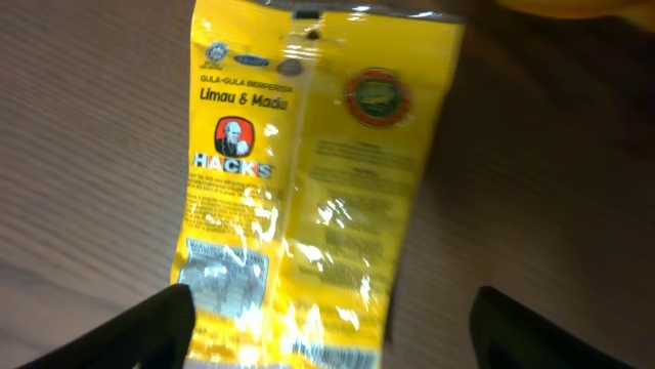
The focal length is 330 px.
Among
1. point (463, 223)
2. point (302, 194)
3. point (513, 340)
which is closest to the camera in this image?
point (513, 340)

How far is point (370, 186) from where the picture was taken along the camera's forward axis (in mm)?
134

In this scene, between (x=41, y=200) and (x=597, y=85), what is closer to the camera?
(x=597, y=85)

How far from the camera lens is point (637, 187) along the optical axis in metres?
0.15

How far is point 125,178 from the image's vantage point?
168 millimetres

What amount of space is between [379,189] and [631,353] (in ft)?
0.53

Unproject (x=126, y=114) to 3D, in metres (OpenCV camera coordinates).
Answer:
(-0.100, -0.035, 0.163)

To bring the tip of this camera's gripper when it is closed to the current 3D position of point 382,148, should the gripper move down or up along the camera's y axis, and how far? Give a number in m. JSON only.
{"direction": "up", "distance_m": 0.049}

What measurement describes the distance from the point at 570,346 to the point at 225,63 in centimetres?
14.2

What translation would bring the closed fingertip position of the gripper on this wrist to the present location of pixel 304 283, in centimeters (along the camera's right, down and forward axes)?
(-1.0, 0.8, 4.5)

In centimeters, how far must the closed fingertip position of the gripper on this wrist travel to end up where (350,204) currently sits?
4.8

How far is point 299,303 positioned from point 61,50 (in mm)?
165

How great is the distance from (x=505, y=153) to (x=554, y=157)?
0.074 ft

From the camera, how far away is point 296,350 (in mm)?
148

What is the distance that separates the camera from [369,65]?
5.39 inches

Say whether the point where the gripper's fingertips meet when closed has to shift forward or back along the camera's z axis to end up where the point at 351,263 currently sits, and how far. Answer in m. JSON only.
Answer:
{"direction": "forward", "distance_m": 0.042}

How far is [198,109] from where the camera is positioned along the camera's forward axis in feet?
0.46

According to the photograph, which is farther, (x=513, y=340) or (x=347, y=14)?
(x=347, y=14)

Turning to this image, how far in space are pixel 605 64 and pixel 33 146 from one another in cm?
27.7

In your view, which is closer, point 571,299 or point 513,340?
point 513,340

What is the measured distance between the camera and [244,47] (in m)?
0.14

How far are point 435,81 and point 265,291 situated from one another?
0.11 m

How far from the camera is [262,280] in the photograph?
14.3 cm

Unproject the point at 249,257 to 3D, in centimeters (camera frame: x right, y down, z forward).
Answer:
(-3.5, 3.1, 14.4)

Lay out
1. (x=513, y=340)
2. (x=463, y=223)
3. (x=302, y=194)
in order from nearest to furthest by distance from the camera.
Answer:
1. (x=513, y=340)
2. (x=302, y=194)
3. (x=463, y=223)

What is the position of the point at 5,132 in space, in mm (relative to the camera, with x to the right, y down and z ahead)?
(-166, -27, 168)

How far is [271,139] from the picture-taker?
5.38 inches
